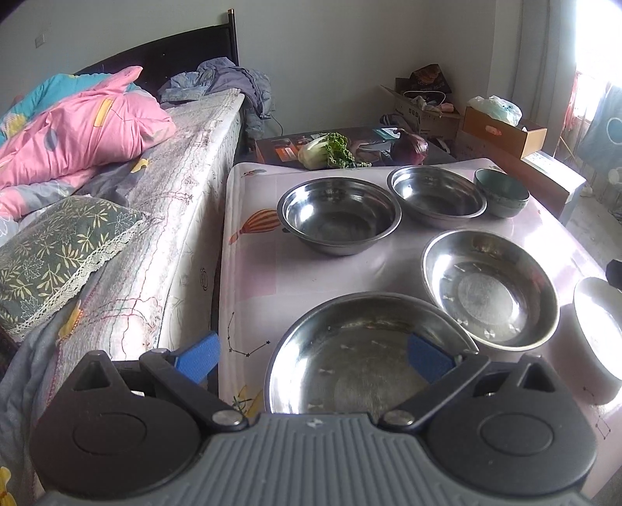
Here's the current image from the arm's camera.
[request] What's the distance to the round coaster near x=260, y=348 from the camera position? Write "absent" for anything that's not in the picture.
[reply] absent
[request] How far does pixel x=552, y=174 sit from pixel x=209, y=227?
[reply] 122.1 centimetres
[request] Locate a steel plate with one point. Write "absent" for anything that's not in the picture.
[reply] x=361, y=350
